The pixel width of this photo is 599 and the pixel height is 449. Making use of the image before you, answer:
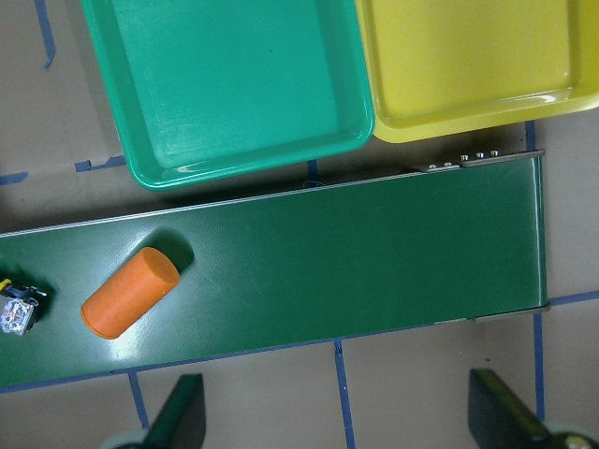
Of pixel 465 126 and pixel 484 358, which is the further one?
pixel 484 358

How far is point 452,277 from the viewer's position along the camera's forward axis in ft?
1.38

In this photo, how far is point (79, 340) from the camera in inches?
16.79

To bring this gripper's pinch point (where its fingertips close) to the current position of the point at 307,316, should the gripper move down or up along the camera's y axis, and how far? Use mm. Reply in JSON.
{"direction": "down", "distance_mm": 33}

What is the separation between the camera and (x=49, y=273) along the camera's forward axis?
41.2 centimetres

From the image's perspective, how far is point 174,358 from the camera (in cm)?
43.3

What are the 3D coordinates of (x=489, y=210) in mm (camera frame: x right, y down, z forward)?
(177, -13, 409)

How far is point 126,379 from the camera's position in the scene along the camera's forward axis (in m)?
0.51

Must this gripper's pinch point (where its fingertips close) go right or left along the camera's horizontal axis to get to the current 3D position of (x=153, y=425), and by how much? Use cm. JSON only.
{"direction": "left", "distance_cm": 5.0}

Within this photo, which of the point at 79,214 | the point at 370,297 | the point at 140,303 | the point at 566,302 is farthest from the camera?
the point at 566,302

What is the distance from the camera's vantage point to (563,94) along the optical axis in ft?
1.46

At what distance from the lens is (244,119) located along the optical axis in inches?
17.71

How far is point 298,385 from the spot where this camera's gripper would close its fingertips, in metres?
0.38

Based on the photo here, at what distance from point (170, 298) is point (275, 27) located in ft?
0.94

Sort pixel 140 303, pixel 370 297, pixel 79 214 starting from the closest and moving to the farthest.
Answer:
pixel 140 303, pixel 370 297, pixel 79 214

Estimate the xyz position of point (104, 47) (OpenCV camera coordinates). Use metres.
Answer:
(-0.189, -0.171, 0.417)

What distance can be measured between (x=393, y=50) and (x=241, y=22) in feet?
0.51

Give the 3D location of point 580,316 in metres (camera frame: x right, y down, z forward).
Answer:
(0.328, 0.108, 0.509)

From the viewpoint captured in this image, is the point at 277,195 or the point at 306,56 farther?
the point at 306,56

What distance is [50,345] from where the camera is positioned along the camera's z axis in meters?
0.43

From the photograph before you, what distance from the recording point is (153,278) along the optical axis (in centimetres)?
38.3

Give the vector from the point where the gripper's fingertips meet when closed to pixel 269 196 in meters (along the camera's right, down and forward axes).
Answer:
(-0.042, -0.083, 0.243)

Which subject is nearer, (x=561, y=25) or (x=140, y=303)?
(x=140, y=303)

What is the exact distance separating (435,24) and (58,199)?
0.43 m

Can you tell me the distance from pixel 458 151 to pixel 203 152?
271 mm

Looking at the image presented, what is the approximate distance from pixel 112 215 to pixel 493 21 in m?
0.45

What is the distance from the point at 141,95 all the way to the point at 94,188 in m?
0.11
